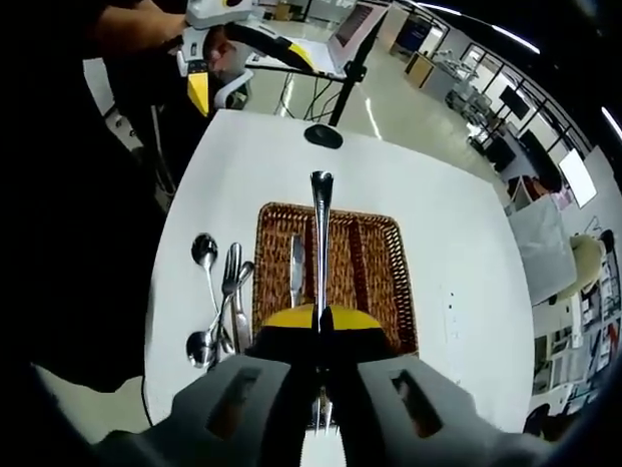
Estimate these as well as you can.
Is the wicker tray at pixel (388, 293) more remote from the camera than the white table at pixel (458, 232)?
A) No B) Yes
A)

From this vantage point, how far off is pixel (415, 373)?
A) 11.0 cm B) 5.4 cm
B)

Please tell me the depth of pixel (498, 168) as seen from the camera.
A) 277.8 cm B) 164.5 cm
A)

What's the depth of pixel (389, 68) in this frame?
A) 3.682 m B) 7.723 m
A)

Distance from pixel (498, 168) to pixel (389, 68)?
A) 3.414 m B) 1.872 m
A)

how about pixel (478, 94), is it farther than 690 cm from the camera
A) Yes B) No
B)

